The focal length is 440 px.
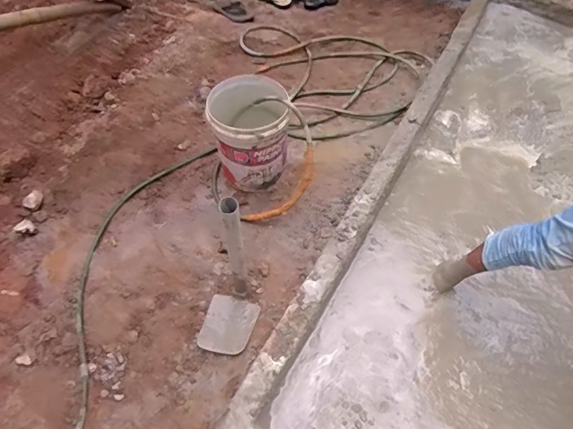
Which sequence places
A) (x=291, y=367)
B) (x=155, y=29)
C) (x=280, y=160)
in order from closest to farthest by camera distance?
(x=291, y=367) → (x=280, y=160) → (x=155, y=29)

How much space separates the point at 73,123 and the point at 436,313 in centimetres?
186.3

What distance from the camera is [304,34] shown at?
2.408m

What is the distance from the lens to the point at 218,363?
139.2 cm

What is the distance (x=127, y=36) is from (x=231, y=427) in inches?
85.76

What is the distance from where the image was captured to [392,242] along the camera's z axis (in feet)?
4.958

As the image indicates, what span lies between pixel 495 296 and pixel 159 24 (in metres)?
2.186

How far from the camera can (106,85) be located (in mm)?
2203

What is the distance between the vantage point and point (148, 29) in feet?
8.016

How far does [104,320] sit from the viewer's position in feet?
4.912

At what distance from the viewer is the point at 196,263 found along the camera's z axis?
1654 millimetres

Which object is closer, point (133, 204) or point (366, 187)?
point (366, 187)

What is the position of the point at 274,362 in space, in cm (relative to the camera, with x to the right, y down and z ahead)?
(-3.1, 39.0, 114.8)

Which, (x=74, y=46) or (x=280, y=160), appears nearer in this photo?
(x=280, y=160)

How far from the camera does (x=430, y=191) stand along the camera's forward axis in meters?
1.666

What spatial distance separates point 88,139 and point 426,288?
1600mm

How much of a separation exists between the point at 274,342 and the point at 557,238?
754 millimetres

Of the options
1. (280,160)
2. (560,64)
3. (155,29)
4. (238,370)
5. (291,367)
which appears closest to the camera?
(291,367)

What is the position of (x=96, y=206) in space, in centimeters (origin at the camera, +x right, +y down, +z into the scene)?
(-78.5, -3.5, 180.2)

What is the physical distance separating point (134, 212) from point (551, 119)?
71.21 inches

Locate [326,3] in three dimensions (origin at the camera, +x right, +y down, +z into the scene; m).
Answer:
(0.235, -1.239, 2.542)

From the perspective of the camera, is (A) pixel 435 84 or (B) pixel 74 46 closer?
(A) pixel 435 84

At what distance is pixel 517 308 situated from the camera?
54.37 inches
